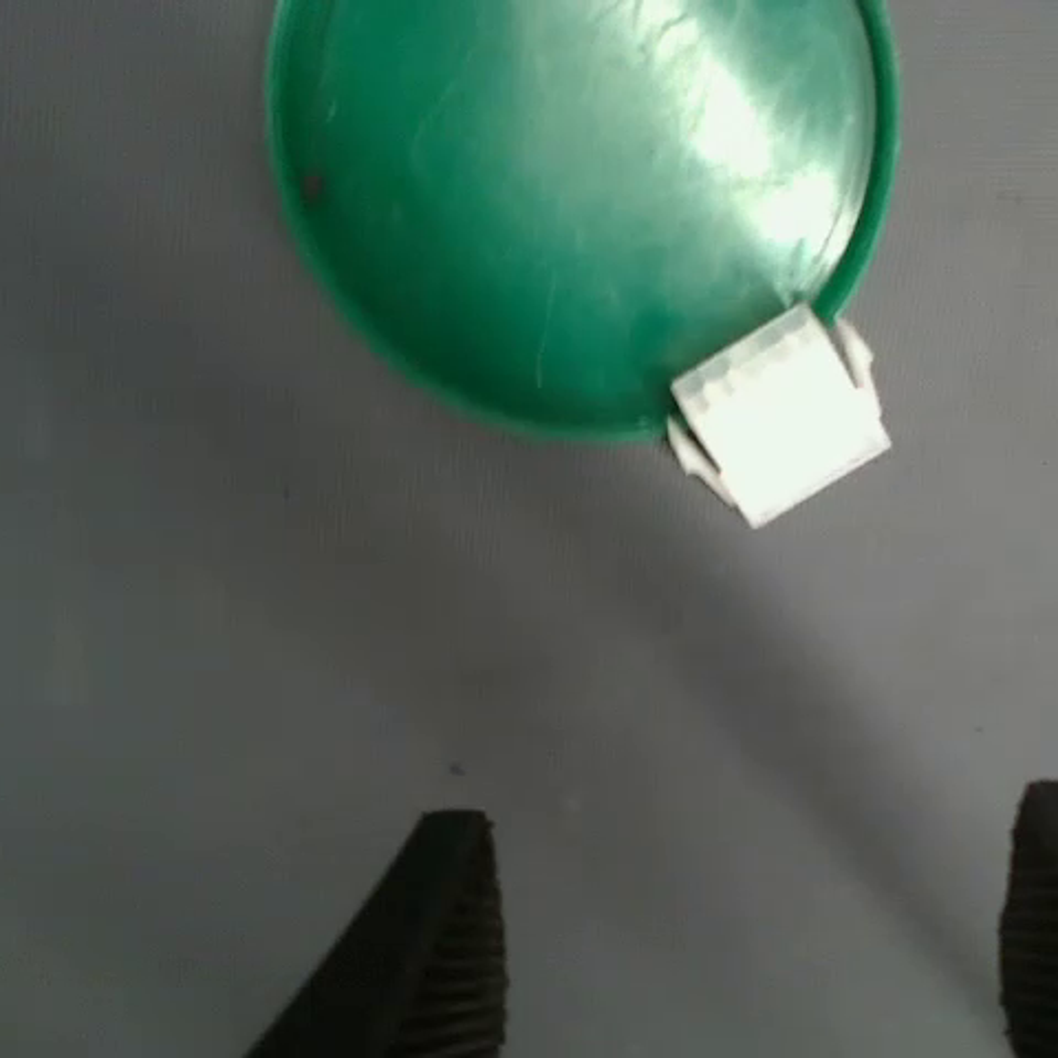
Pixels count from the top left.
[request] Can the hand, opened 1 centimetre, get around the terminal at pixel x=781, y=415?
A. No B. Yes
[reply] A
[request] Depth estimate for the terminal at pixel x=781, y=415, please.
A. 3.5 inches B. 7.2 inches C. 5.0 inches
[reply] B
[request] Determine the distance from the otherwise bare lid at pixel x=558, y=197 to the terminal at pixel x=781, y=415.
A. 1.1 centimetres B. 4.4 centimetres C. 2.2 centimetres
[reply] B
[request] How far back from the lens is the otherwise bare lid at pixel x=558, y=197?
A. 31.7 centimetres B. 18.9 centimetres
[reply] B
